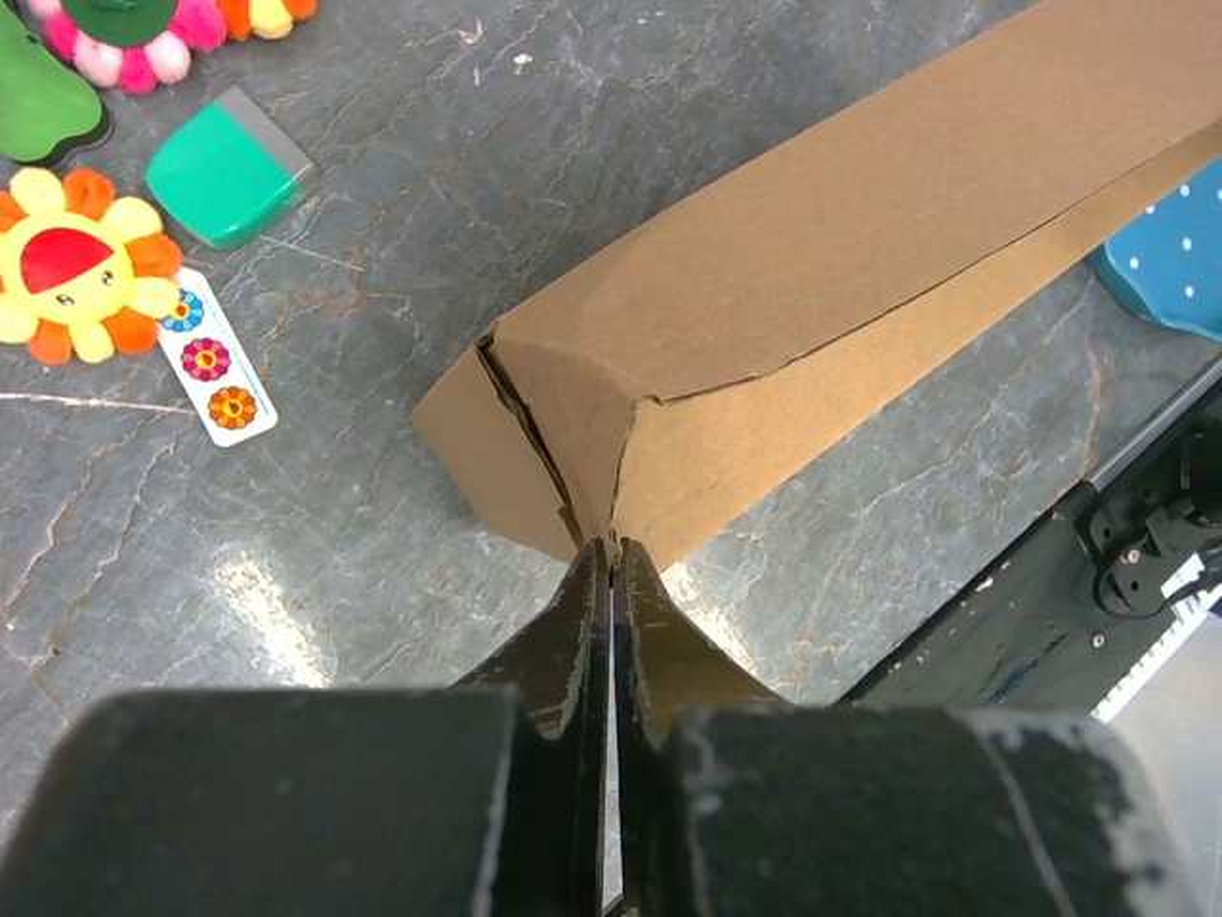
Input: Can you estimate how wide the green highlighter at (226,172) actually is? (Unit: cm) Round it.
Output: 5 centimeters
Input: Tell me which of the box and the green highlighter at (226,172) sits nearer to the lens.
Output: the box
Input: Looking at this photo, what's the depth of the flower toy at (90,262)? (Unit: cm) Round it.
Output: 27 centimeters
